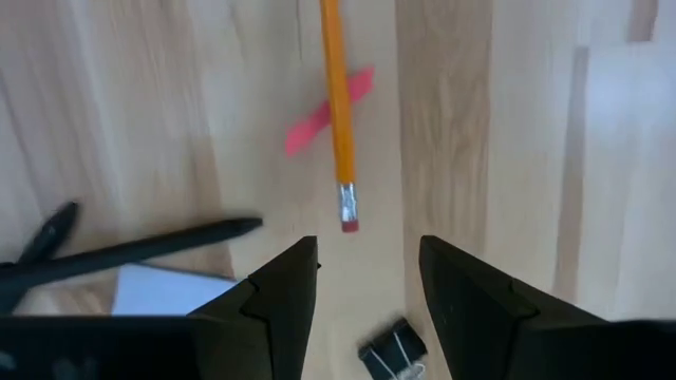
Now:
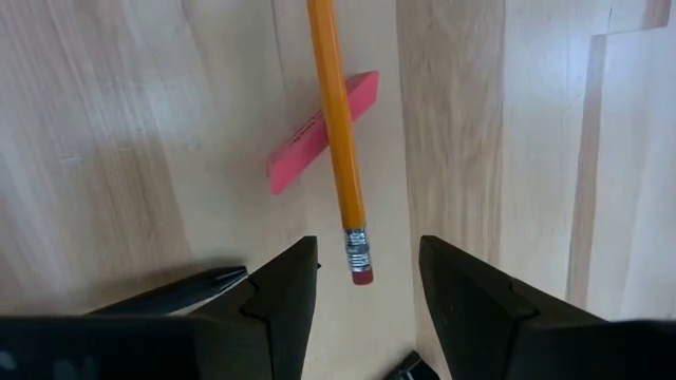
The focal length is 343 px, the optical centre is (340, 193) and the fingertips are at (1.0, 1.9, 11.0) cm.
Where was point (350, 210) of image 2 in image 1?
[342, 166]
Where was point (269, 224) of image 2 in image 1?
[284, 186]
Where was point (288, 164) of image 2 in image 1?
[299, 132]
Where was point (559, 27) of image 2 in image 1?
[544, 35]
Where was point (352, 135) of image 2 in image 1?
[349, 111]
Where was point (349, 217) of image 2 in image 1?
[340, 172]
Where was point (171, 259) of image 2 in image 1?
[206, 207]
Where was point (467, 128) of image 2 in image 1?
[455, 121]
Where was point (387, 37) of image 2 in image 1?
[387, 39]
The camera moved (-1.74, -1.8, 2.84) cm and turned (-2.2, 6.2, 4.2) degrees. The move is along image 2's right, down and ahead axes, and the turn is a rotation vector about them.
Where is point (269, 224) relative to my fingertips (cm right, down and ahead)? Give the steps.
In image 1: (284, 186)
Lens distortion: small
Corrected for the turn = (284, 186) rotated by (2.2, -6.2, -4.2) degrees = (244, 178)
Shift in y = 178 - 224 = -46 px
Pixels from centre = 178 - 193 = -15 px
Depth = (focal length * move down - pixels from centre * move ahead) / shift = (343 * (-1.8) - (-15) * 2.84) / (-46) = (-617.4 - (-42.6)) / (-46) = -574.8 / (-46) = 12.5 cm
Right of the camera = (x - centre x) * depth / focal length = (269 - 340) * 12.5 / 343 = -2.6 cm
Down from the camera = (y - centre y) * depth / focal length = (224 - 193) * 12.5 / 343 = 1.1 cm
Offset = (right, down, depth) - fingertips = (-2.6, 1.1, 12.5) - (1.0, 1.9, 11.0) = (-3.6, -0.8, 1.5) cm
Between the fingers? no
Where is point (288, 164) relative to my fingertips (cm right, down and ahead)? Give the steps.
In image 1: (299, 132)
Lens distortion: small
Corrected for the turn = (299, 132) rotated by (2.2, -6.2, -4.2) degrees = (255, 122)
Shift in y = 122 - 164 = -42 px
Pixels from centre = 122 - 193 = -71 px
Depth = (focal length * move down - pixels from centre * move ahead) / shift = (343 * (-1.8) - (-71) * 2.84) / (-42) = (-617.4 - (-201.64)) / (-42) = -415.76 / (-42) = 9.9 cm
Right of the camera = (x - centre x) * depth / focal length = (288 - 340) * 9.9 / 343 = -1.5 cm
Down from the camera = (y - centre y) * depth / focal length = (164 - 193) * 9.9 / 343 = -0.8 cm
Offset = (right, down, depth) - fingertips = (-1.5, -0.8, 9.9) - (1.0, 1.9, 11.0) = (-2.5, -2.7, -1.1) cm
Between the fingers? no
